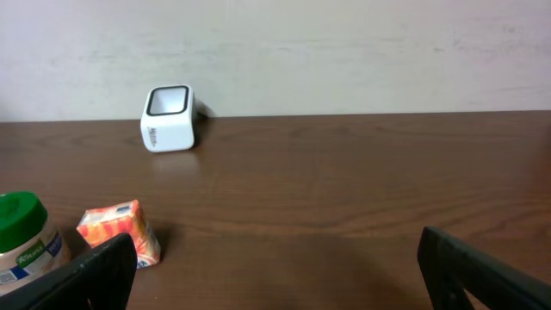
Suppose a robot must pull the jar at pixel (x=35, y=253), not push it, so it lines up with the image centre. Which side of the jar at pixel (x=35, y=253) should the gripper hold, left or right?
Answer: Right
Pushing it away from the image centre, which direction does the jar at pixel (x=35, y=253) go: left or right?
Answer: Left
Sweeping sideways from the photo's centre, which direction gets you to the orange packet at pixel (x=109, y=220) before you hit the edge, left or right?
Answer: Left
